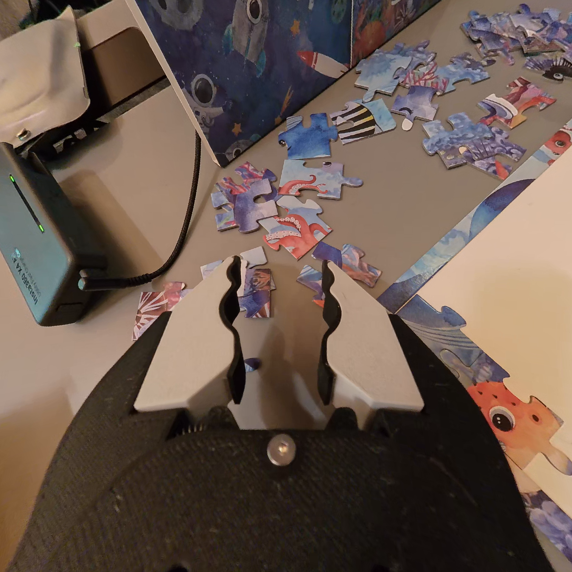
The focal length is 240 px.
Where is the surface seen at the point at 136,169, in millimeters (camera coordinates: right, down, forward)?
(-127, -100, 205)

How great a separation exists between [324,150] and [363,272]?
108 millimetres

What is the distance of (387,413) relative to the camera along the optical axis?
6.1 centimetres

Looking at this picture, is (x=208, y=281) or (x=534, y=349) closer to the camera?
(x=208, y=281)

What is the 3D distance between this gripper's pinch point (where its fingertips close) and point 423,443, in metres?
0.114

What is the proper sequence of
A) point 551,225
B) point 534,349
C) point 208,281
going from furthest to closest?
point 551,225 → point 534,349 → point 208,281

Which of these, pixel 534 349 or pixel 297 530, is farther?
pixel 534 349

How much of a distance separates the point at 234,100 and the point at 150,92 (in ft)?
0.446

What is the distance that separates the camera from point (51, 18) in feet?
4.179

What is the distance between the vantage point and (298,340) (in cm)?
15.2

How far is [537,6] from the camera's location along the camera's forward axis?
0.216 meters

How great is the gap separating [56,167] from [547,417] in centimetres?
39.4

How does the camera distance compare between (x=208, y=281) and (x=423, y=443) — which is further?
(x=208, y=281)

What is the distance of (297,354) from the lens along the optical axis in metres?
0.149

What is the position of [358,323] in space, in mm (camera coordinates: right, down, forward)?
(27, 14, 89)

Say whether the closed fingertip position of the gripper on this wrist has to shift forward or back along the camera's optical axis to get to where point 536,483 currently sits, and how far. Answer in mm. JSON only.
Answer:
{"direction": "back", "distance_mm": 33}

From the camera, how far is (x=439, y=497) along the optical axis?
44mm

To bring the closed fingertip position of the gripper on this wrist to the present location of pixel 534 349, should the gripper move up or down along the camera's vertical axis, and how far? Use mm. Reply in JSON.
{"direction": "down", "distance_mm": 51}

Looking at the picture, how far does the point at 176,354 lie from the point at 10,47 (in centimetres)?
40.4

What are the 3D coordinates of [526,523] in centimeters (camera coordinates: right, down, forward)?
(4.4, 4.4, 4.4)

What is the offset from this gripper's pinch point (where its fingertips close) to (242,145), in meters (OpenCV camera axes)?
(-0.035, -0.099, 0.042)

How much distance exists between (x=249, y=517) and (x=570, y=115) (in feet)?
1.032

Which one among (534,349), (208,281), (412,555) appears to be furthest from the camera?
(534,349)

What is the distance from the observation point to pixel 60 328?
0.549 feet

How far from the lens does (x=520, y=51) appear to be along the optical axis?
0.675 feet

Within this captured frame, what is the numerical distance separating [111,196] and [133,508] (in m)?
0.226

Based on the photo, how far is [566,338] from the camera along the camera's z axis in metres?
0.138
